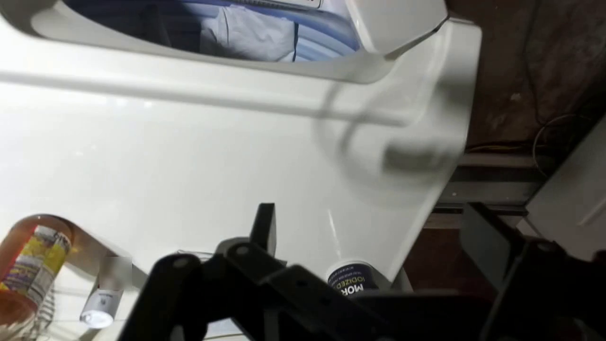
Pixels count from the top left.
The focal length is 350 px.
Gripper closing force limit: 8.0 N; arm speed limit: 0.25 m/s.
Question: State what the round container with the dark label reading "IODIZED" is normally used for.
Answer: holding iodized salt

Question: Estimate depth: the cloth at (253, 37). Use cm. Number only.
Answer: 49.0

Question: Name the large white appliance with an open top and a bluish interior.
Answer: a washing machine

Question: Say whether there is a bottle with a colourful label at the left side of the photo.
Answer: Yes, a bottle with a colourful label is at the left.

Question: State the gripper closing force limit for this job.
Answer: 8.0 N

